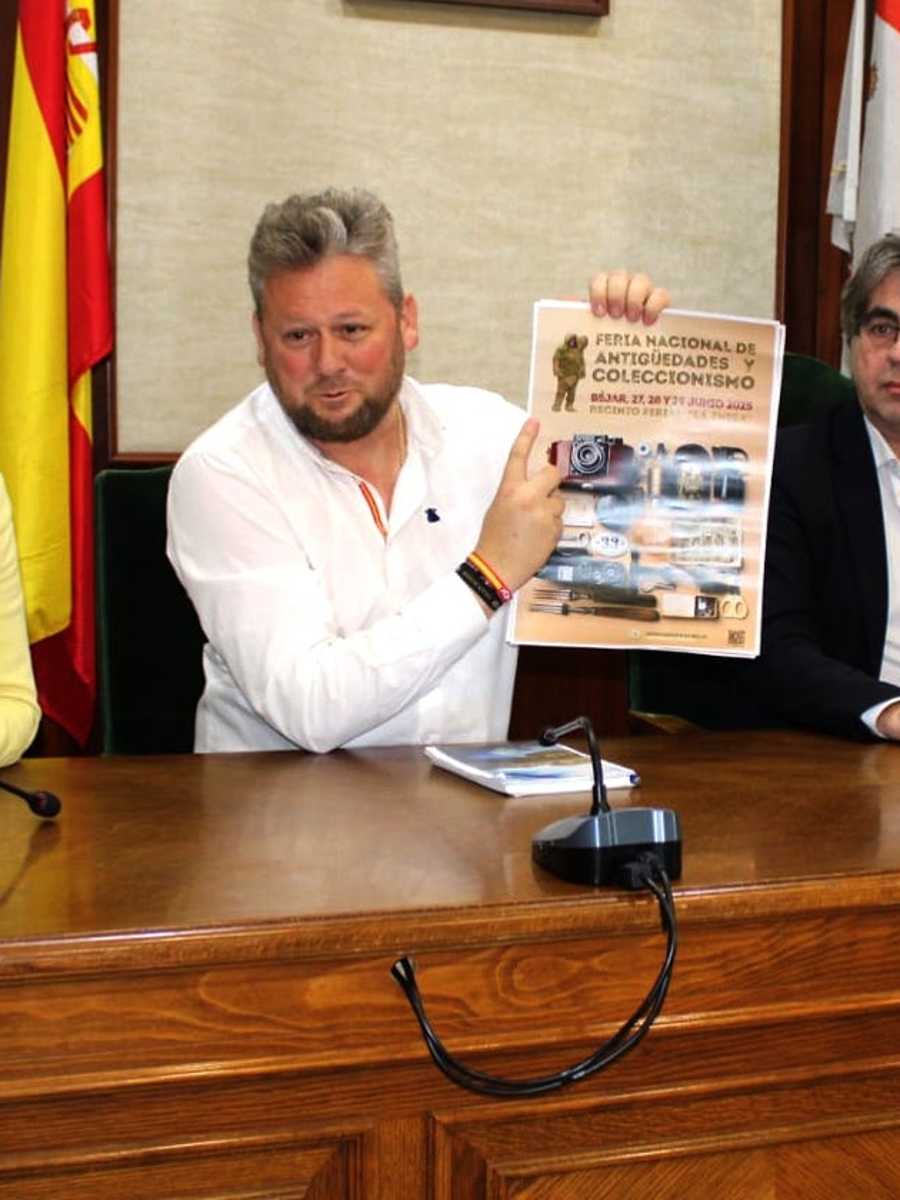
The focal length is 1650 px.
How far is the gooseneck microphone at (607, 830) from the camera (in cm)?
147.8
